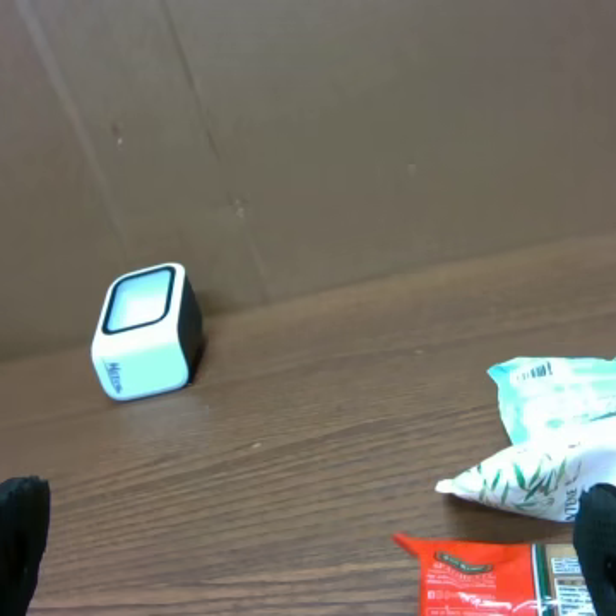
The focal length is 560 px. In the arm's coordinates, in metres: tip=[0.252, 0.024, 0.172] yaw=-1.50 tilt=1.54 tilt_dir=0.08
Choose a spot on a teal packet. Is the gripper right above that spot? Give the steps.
Teal packet: at (560, 392)
Where the gripper would land: below the picture
Offset right in the picture ≈ 0.109 m
Offset up in the picture ≈ 0.213 m
Picture right, in the arm's axes = (cos(yaw), sin(yaw)) = (cos(-1.50), sin(-1.50)) = (0.071, -0.997)
Picture up, in the arm's axes = (-sin(yaw), cos(yaw)) = (0.997, 0.071)
Move = offset right * picture right + offset up * picture up = 0.109 * (0.071, -0.997) + 0.213 * (0.997, 0.071) = (0.220, -0.094) m
Target = tip + move = (0.252, 0.024) + (0.220, -0.094) = (0.472, -0.070) m
Length of the move = sqrt(0.220^2 + (-0.094)^2) = 0.239 m
Lined up (within 0.02 m)? 0.239 >= 0.02, so no
